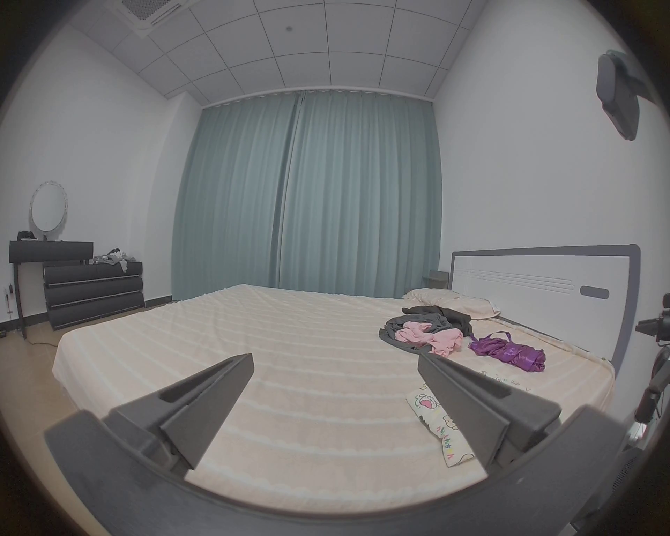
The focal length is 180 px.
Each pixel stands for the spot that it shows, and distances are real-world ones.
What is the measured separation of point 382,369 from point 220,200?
90.47 inches

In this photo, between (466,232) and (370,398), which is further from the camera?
(466,232)

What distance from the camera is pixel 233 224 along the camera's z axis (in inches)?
72.83

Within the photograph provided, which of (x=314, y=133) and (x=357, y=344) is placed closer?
(x=357, y=344)

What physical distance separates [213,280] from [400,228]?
218.2cm

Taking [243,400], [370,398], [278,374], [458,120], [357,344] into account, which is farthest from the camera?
[458,120]

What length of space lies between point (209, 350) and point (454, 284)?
5.797 feet

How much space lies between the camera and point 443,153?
166.1 cm

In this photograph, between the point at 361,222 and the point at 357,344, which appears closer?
the point at 357,344

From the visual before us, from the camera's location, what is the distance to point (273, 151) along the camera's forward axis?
180.7 centimetres

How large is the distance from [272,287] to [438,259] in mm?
1831

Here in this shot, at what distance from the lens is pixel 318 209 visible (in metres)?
1.820

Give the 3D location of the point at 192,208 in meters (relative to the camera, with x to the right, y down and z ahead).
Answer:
(-1.803, -0.763, 1.880)

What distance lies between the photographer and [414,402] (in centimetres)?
31.9

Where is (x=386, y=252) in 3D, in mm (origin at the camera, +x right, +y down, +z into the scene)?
(541, -164, 1817)

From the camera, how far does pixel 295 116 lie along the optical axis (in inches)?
70.25

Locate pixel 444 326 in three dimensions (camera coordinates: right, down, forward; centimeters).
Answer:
(42.0, 22.3, 61.0)

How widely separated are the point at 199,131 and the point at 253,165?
131.0cm

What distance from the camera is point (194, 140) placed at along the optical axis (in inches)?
72.73

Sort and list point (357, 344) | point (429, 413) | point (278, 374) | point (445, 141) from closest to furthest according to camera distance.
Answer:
point (429, 413), point (278, 374), point (357, 344), point (445, 141)

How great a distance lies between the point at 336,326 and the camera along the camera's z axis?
2.626 ft

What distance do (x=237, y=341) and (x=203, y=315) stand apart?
1.077 feet

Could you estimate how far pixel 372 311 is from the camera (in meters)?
1.085
